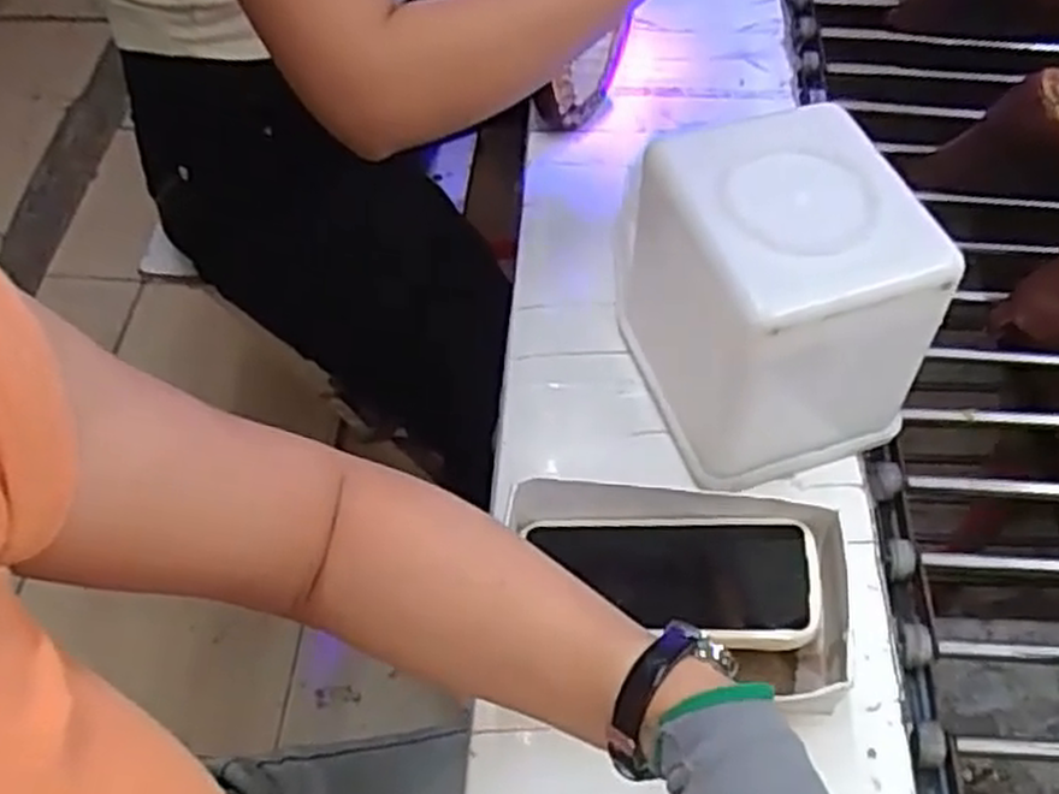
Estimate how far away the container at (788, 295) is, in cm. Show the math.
Edges: (784, 110), (784, 478)
Physical size ≈ 22.0 cm
Apparent size = 478 − 110 = 368 px
Focal length ≈ 950 px
Depth = focal length × physical size ÷ apparent size = 950 × 22.0 ÷ 368 = 56.8 cm
